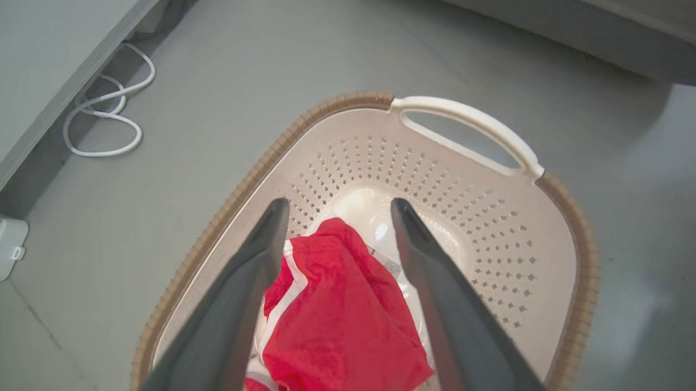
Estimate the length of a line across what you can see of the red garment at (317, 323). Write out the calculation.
Actual size ≈ 15.1 cm
Edges: (259, 346), (401, 292)
Apparent size = √((401 - 259)² + (346 - 292)²) = 152 px
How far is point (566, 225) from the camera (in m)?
0.174
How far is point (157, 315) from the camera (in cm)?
17.4
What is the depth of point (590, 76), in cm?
35.8
